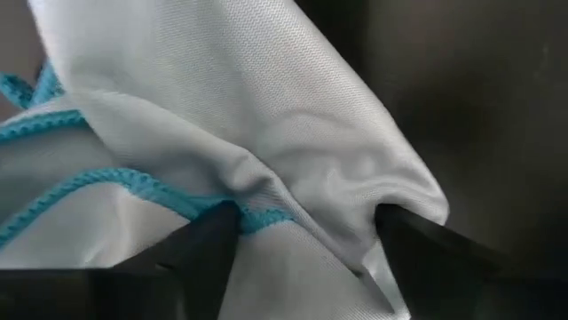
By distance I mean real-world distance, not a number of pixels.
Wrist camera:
- Tell me the distance between the point at 70,123 and the point at 189,52.
- ~0.051 m
- Tell me the distance between the point at 206,93 and the point at 168,252.
- ~0.054 m
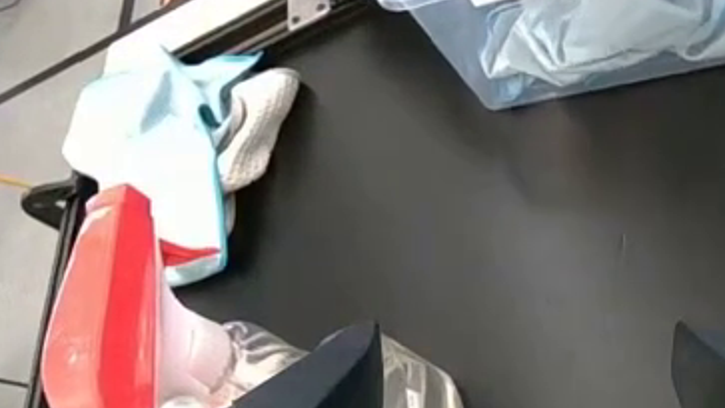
- Tell me the distance between the point at 56,167 and the point at 186,289.
- ~2.233 m
- Tell me the distance between the point at 546,327 and the point at 420,315.
- ~0.097 m
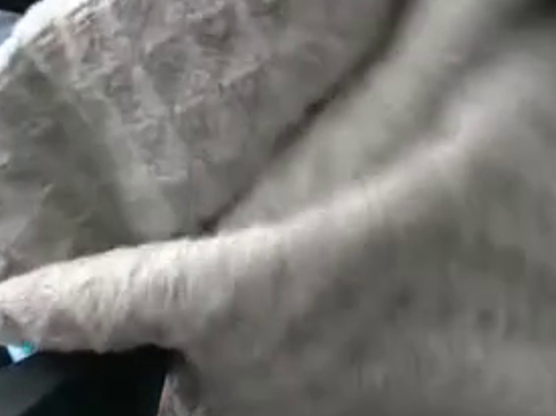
- Tell me the distance between the point at 496,21 and the point at 506,291.
- ~0.034 m
- Tell me the distance between the point at 478,370 and the point at 464,63.
- ~0.038 m
